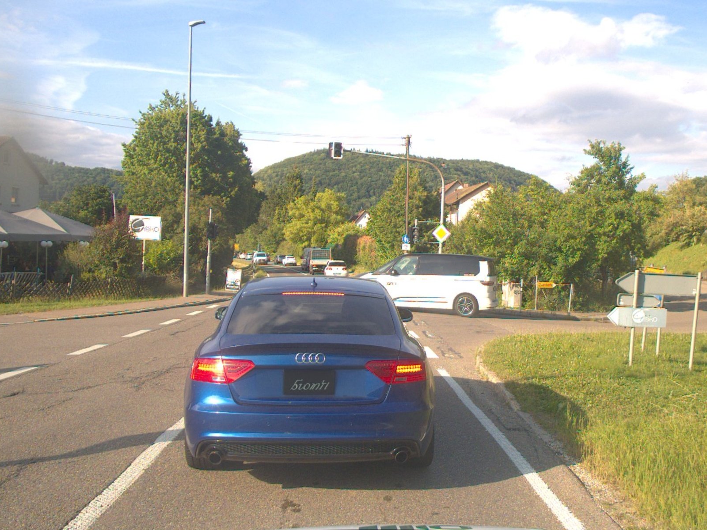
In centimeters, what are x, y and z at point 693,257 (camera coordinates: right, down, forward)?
(2910, -59, 5999)

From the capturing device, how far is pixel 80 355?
40.7 feet

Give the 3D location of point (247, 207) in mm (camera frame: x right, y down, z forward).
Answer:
(-10613, -5504, 71787)

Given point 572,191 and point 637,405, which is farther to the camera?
point 572,191

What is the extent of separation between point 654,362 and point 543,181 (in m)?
17.7

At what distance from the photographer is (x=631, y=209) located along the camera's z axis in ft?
88.3

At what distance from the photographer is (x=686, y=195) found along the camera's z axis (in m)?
77.2

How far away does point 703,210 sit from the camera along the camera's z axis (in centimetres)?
6646

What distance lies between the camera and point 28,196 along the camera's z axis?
54859 millimetres

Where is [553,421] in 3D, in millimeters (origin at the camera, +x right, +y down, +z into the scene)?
(2010, 1497, 7109)

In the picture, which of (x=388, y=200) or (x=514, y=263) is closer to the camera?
(x=514, y=263)

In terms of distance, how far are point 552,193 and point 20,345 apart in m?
20.8

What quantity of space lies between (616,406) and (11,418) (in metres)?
6.24

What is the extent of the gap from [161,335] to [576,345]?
28.7ft

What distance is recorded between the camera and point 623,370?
34.3 ft

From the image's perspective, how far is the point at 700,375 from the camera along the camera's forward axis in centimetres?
1106

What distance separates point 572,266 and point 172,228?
94.9ft

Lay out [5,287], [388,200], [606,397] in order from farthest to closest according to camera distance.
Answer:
1. [388,200]
2. [5,287]
3. [606,397]

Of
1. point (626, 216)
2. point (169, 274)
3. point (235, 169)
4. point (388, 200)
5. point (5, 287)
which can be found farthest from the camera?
point (235, 169)

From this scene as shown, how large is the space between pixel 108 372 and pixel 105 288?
725 inches

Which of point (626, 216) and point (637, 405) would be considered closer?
point (637, 405)

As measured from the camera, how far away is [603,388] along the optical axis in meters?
8.46

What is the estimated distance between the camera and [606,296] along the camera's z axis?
28290 millimetres
